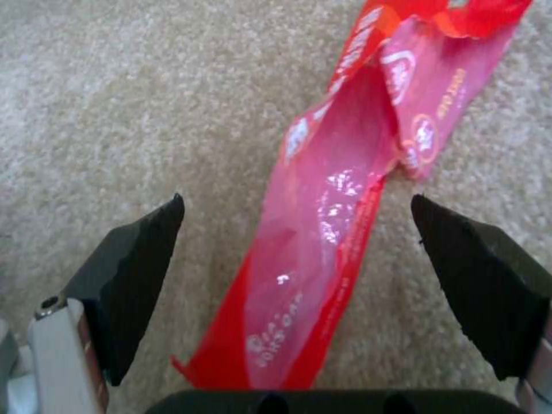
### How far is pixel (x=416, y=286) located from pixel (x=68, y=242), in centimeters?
17.6 centimeters

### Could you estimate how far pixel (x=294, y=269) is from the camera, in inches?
4.2 inches

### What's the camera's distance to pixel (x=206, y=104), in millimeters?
182 millimeters

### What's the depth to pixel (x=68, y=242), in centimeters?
15.2 centimeters

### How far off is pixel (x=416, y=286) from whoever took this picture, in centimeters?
11.3 centimeters

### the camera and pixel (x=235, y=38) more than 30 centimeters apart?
No

